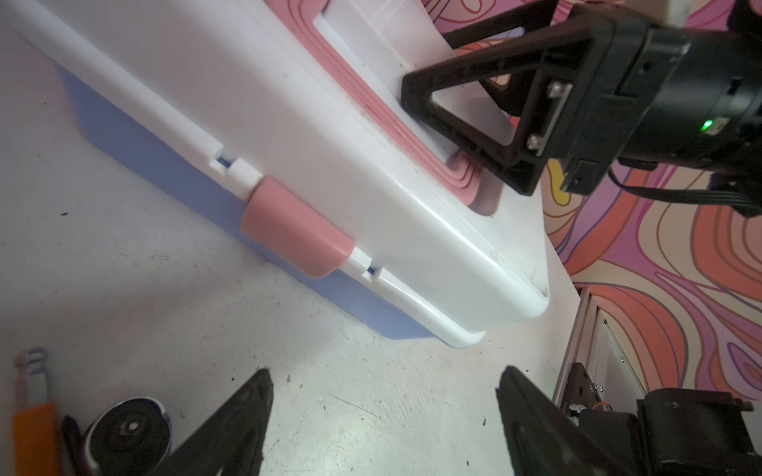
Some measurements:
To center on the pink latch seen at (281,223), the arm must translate left.
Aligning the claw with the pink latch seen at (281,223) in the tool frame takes 1.7 inches left and 1.5 inches up.
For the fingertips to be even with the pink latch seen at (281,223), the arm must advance 1.8 inches.
